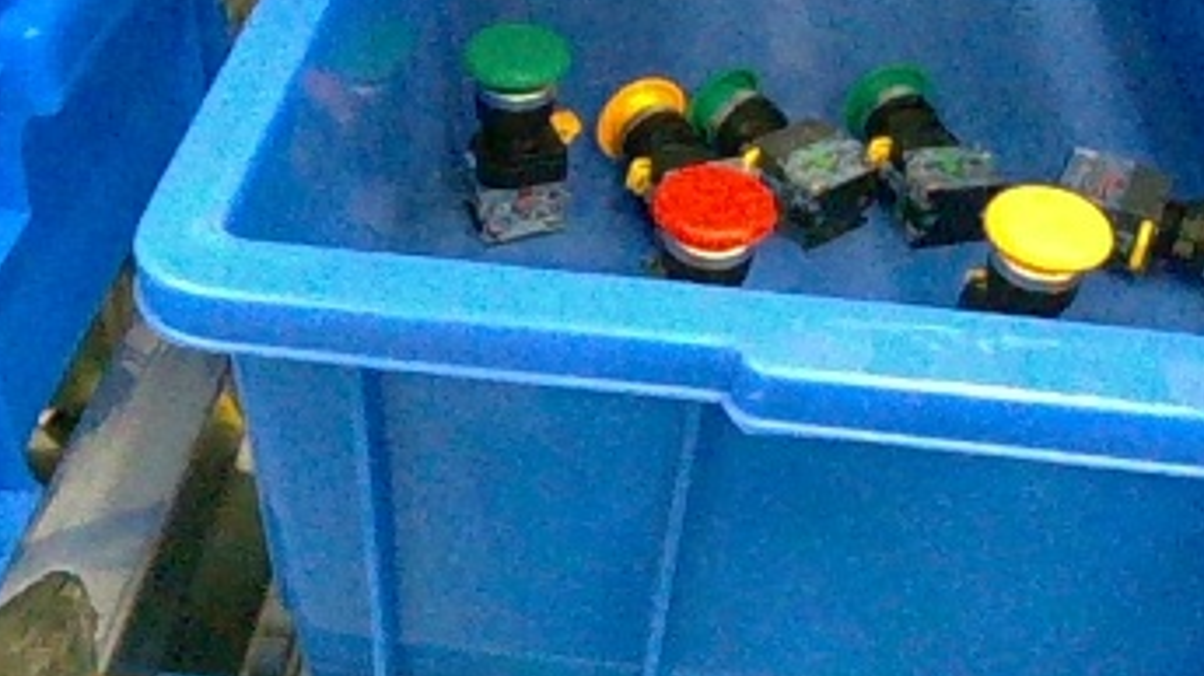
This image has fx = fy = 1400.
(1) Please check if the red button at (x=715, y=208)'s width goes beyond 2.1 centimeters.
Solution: Yes
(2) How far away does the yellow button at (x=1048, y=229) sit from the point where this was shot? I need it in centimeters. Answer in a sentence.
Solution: In this image, the depth of the yellow button at (x=1048, y=229) is roughly 48.3 centimeters.
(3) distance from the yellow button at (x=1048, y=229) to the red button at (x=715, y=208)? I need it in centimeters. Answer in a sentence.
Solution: The vector from the yellow button at (x=1048, y=229) to the red button at (x=715, y=208) has a length of 11.5 centimeters.
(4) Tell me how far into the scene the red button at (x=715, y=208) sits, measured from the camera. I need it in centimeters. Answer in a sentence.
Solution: From the lens, the red button at (x=715, y=208) is about 50.1 centimeters away.
